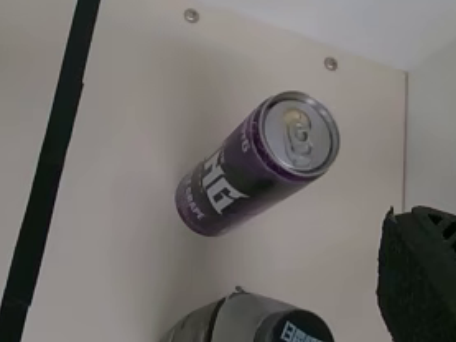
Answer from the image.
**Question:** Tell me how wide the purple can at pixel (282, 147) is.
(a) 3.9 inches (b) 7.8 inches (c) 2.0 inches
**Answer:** c

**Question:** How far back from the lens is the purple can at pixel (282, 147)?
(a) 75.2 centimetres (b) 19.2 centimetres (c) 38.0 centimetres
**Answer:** c

